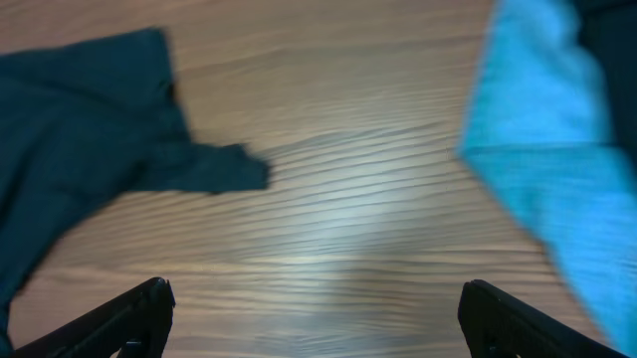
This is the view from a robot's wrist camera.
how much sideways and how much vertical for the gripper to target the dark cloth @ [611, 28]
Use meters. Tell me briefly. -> 0.251 meters to the right and 0.074 meters up, roughly.
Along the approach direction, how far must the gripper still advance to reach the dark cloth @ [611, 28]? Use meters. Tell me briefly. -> Roughly 0.233 meters ahead of the tips.
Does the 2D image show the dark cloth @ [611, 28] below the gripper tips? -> No.
